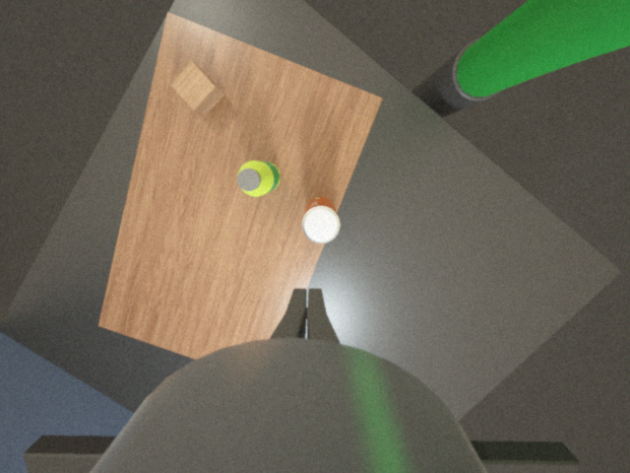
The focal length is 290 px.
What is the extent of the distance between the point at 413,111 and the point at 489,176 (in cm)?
17.5

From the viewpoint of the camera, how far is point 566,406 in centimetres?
145.3

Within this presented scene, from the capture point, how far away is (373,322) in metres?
0.585

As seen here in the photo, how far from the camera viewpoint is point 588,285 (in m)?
0.560

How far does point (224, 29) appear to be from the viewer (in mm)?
470

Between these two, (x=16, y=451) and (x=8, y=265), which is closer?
(x=16, y=451)

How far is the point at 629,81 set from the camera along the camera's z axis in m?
1.122

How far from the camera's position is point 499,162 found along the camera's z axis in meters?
1.195

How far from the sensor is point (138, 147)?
0.513m

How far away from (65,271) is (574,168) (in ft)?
5.548

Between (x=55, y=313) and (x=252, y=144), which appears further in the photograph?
(x=55, y=313)

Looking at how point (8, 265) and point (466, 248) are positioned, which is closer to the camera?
point (466, 248)

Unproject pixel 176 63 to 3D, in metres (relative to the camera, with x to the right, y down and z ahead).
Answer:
(-0.230, -0.286, 0.482)

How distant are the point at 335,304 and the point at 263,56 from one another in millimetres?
455

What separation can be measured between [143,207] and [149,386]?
15.49 inches

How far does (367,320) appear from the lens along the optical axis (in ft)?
1.917

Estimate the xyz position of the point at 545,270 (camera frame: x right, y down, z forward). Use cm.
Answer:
(42.9, 6.4, 55.5)
